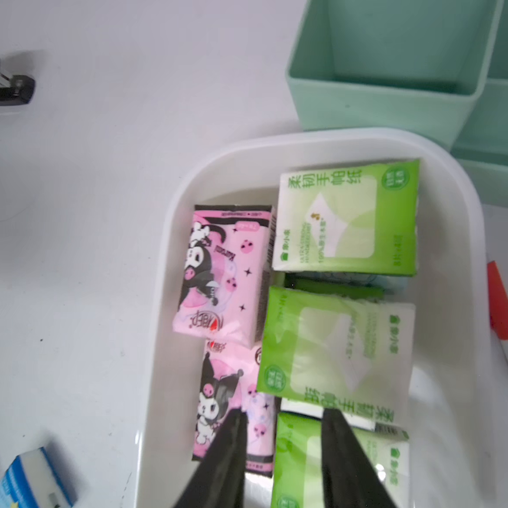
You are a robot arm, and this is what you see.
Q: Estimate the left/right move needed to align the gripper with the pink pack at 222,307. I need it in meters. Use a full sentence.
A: The arm's lateral step to align the jaws with the pink pack at 222,307 is 0.029 meters left.
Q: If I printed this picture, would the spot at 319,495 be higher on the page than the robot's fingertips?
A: No.
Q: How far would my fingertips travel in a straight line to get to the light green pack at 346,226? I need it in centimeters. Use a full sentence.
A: From the fingertips, the distance to the light green pack at 346,226 comes to 8.9 centimeters.
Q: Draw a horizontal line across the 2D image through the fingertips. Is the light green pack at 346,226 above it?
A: Yes.
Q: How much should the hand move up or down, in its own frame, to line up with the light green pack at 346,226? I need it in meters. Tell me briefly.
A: It's 0.037 meters up in the gripper's frame.
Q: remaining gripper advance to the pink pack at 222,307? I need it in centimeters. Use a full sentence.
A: Depth-wise, along the approach, the pink pack at 222,307 lies in front of the fingers by 6.5 centimeters.
